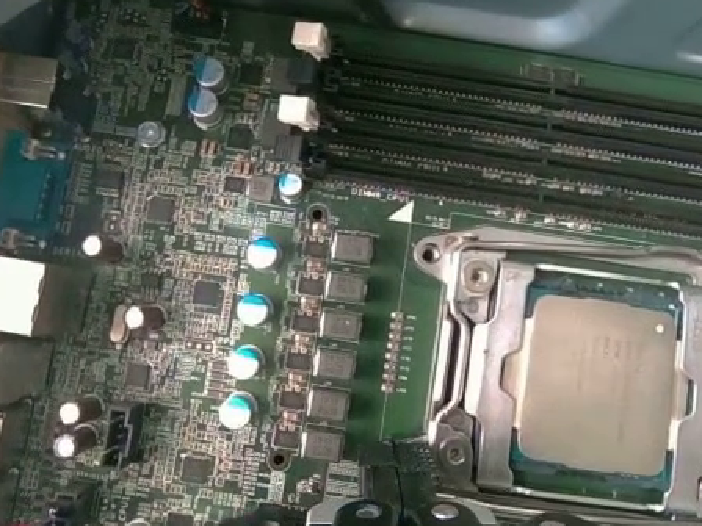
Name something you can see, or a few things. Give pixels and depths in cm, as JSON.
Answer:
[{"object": "cpu", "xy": [596, 389], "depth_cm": 16.3}]

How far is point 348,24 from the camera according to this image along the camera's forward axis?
0.18m

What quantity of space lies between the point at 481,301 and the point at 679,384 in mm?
57

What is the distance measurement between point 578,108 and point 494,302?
6.2 cm

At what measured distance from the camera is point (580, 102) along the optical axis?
0.577ft

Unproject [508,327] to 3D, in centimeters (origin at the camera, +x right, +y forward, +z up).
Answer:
(4.2, 16.5, -1.7)

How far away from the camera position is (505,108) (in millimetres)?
176

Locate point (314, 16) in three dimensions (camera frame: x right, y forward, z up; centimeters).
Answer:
(-1.1, 17.9, 7.3)

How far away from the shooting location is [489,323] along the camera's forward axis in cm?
16.6

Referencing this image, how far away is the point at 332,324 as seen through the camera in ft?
0.54

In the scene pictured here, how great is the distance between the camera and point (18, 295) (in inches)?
5.58

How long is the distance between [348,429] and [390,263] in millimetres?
47

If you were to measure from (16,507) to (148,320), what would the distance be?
0.191ft

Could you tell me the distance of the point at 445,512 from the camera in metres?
0.12

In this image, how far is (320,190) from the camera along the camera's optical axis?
0.574 ft
